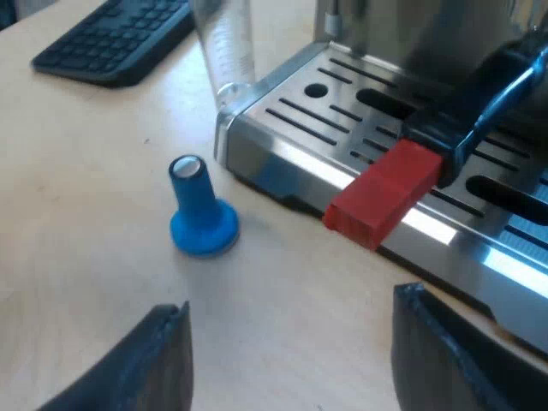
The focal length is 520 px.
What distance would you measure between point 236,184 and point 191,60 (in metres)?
0.192

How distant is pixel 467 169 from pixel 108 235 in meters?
0.265

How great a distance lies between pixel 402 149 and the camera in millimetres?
212

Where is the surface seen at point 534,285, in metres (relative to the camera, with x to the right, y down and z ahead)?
(0.137, 0.038, 0.286)

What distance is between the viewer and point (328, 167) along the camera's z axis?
35.5 centimetres

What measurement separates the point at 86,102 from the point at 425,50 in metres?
0.324

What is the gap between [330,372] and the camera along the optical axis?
31.8 cm

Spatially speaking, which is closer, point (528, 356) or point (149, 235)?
point (528, 356)

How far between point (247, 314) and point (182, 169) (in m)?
0.106

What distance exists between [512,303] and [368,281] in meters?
0.093

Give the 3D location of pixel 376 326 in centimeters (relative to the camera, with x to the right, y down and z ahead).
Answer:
(6.0, 7.2, 33.5)

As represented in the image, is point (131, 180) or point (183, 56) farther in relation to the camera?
point (183, 56)

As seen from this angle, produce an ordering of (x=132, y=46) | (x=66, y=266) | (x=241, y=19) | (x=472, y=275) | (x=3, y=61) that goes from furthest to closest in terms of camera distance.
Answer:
1. (x=3, y=61)
2. (x=132, y=46)
3. (x=241, y=19)
4. (x=66, y=266)
5. (x=472, y=275)

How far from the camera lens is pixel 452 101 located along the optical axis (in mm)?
221

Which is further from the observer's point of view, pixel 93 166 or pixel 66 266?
pixel 93 166

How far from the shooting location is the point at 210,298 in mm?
359

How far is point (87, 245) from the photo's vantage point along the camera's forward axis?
39.9cm

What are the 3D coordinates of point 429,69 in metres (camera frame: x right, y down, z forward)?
(0.112, -0.110, 0.399)

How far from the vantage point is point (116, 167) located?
1.485ft

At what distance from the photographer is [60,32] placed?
0.607 meters

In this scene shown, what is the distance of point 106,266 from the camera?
0.384m

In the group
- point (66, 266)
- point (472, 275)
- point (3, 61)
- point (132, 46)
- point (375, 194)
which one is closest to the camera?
point (375, 194)

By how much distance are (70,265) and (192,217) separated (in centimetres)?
10.2
